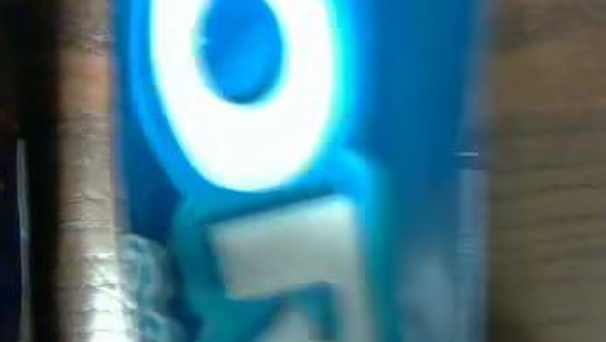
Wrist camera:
Operator: distance from camera to the packet located at [296, 188]?
Robot: ~64 mm
Operator: Distance from the spot at [94, 264] to the packet located at [296, 188]?
Robot: ~50 mm
Operator: So how far is the spot at [583, 139] from the spot at [75, 13]?
Robot: ~84 mm
Operator: please estimate depth for the spot at [94, 264]
Robot: ~98 mm
